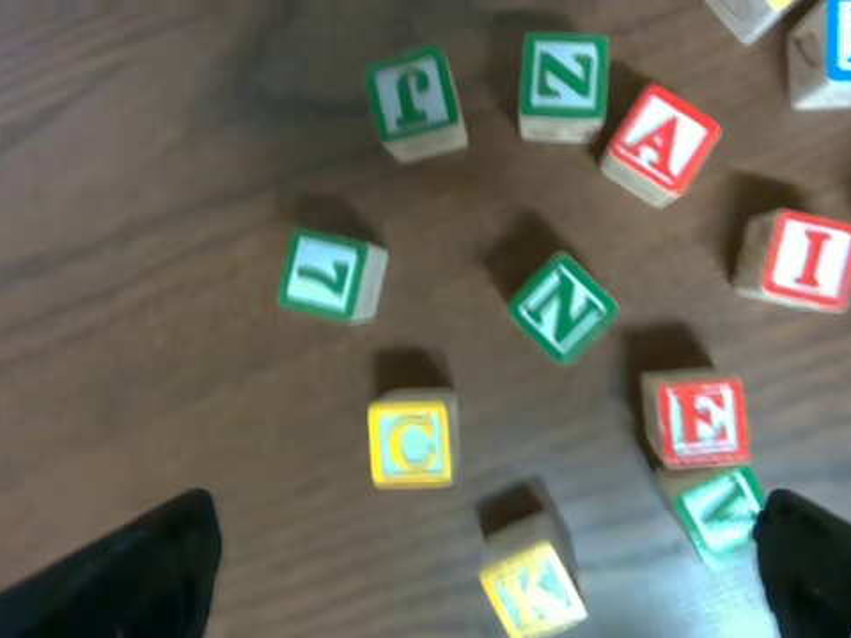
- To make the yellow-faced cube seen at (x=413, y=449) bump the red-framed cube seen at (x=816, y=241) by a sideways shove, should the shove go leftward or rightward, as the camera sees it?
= rightward
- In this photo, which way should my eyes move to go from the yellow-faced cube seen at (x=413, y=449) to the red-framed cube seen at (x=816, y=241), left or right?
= right
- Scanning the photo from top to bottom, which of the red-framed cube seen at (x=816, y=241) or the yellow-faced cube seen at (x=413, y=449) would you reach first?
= the red-framed cube
